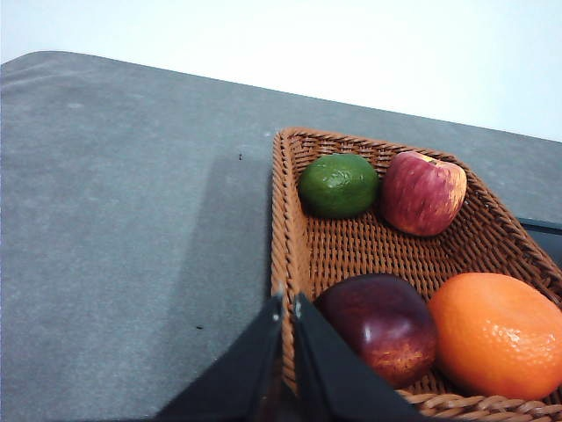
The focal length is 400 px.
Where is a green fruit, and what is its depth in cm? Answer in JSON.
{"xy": [338, 184], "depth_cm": 33.5}
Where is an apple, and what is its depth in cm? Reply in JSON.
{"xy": [424, 188], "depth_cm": 33.2}
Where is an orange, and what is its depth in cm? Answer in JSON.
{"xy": [498, 327], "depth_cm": 20.9}
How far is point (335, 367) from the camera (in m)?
0.08
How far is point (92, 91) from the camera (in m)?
0.55
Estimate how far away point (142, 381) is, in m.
0.22
